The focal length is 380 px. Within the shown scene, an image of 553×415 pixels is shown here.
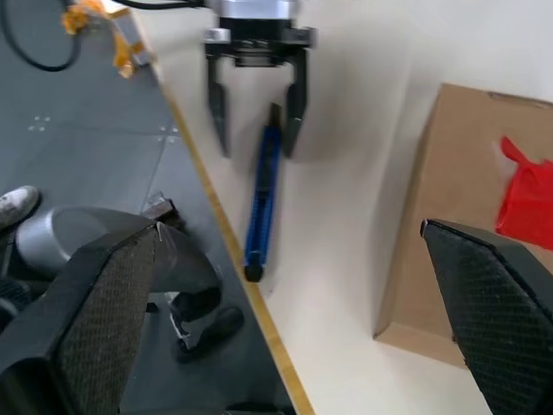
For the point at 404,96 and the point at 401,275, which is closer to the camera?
the point at 401,275

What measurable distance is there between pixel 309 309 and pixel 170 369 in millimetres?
717

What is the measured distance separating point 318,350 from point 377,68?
23.3 centimetres

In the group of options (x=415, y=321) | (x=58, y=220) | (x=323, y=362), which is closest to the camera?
(x=415, y=321)

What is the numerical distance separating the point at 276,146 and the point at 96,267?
0.22m

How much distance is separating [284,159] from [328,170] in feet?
0.12

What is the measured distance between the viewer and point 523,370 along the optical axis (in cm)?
6.5

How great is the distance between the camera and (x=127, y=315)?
80 millimetres

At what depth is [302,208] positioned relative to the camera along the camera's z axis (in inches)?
10.88

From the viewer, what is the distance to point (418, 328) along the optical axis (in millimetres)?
172

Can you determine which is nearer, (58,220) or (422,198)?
(422,198)

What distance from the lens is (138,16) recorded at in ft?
1.22

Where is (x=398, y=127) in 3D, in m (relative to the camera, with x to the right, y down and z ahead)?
(0.094, -0.062, 0.296)

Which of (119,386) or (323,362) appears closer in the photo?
(119,386)

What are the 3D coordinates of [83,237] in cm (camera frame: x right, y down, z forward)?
(-19.8, 3.1, 39.0)

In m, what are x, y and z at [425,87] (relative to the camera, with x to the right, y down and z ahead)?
(0.121, -0.098, 0.310)

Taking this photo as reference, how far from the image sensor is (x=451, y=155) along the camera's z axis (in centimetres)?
21.6

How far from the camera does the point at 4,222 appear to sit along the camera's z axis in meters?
1.00

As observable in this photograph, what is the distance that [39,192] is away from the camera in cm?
107.8

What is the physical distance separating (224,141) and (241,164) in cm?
2.5

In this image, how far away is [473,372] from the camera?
0.263 feet

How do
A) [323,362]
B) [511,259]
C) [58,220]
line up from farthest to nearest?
[58,220] > [323,362] > [511,259]

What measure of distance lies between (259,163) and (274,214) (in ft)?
0.13
